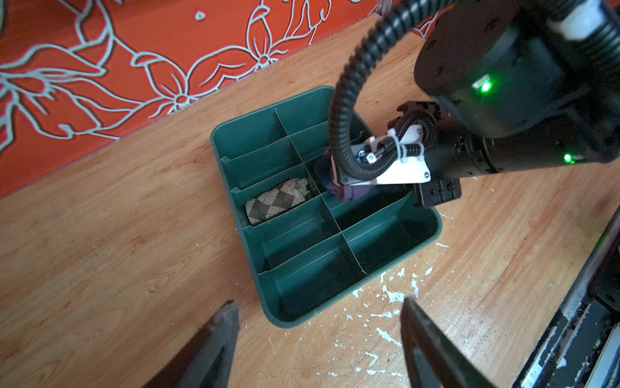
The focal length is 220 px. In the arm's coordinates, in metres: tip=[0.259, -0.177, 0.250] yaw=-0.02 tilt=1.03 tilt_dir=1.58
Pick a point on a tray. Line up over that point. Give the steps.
Tray: at (319, 249)
Where the gripper would land: (320, 327)
Offset right in the picture ≈ 0.002 m
Offset up in the picture ≈ 0.088 m
Picture right, in the arm's axes = (cos(yaw), sin(yaw)) = (cos(-0.02), sin(-0.02)) = (1.000, -0.020)
Picture up, in the arm's axes = (-sin(yaw), cos(yaw)) = (0.020, 1.000)
Move = offset right * picture right + offset up * picture up = 0.002 * (1.000, -0.020) + 0.088 * (0.020, 1.000) = (0.004, 0.088) m
Goal = tip + move = (0.259, -0.177) + (0.004, 0.088) = (0.263, -0.089) m
Distance to move = sqrt(0.004^2 + 0.088^2) = 0.088 m
Lined up before moving (within 0.02 m)? 0.088 >= 0.02, so no
